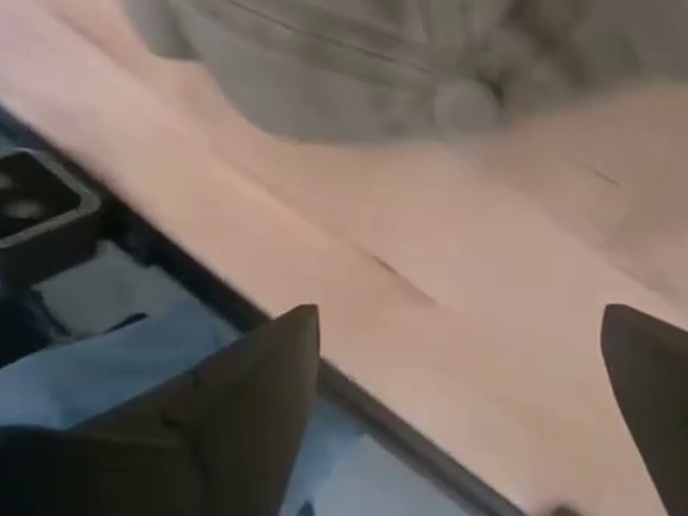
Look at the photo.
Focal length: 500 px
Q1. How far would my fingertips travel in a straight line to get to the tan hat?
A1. The fingertips are 7.0 cm from the tan hat.

